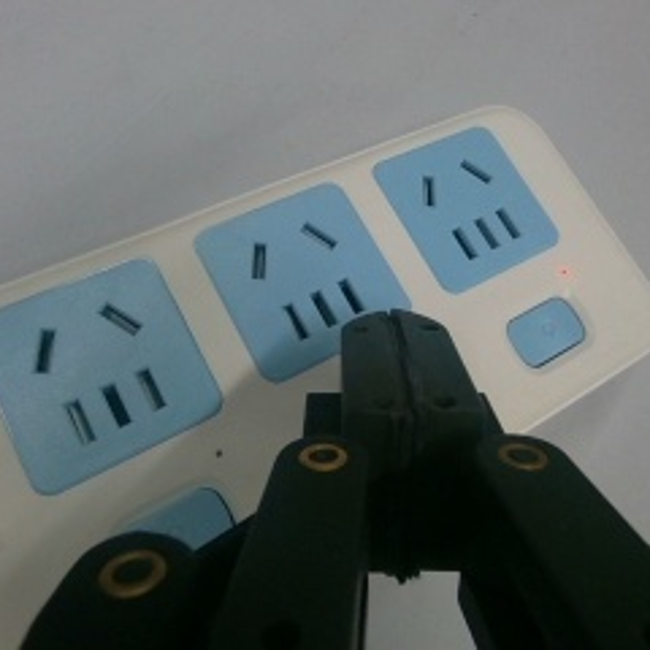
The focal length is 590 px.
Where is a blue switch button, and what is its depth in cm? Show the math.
Position in the image: (545, 331)
Edge pixels: (533, 310), (560, 354)
Size in the image = sqrt((560 - 533)**2 + (354 - 310)**2) = 52 px
Actual size ~ 1.1 cm
Distance = focal length * actual size / size in the image = 590 * 1.1 / 52 = 12.5 cm
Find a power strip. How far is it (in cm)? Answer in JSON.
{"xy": [74, 413], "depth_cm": 10.1}
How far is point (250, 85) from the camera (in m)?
0.169
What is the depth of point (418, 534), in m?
0.081
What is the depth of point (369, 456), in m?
0.079
